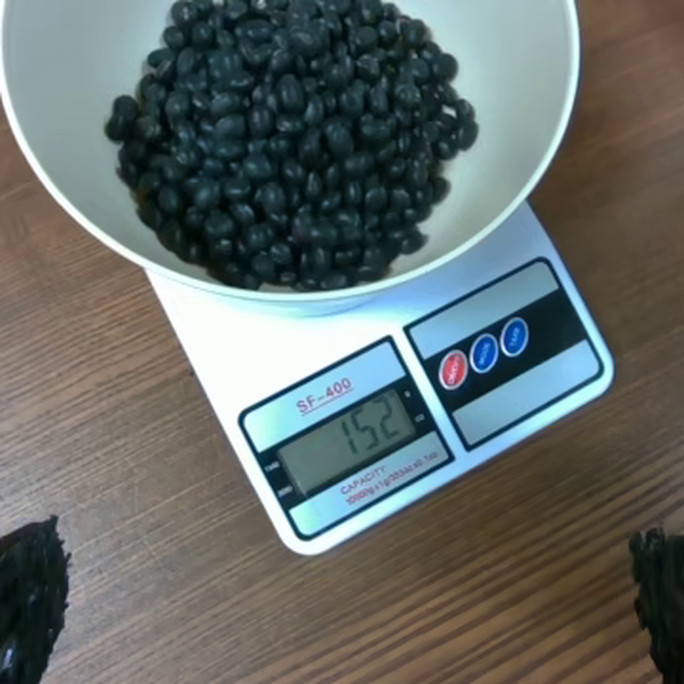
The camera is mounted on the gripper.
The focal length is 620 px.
How far forward, along the gripper's axis, is the white scale at 371,398 from the tips of the jaws? Measure in inches. Reply in plain English. -> 5.4 inches in the pointing direction.
Robot self-check: advance 3.7 inches in gripper direction; still short of the white bowl at 71,44? -> Yes
How far does the white bowl at 71,44 sit to either side of the jaws? Measure in inches. Reply in plain English. -> I'd say 3.8 inches left.
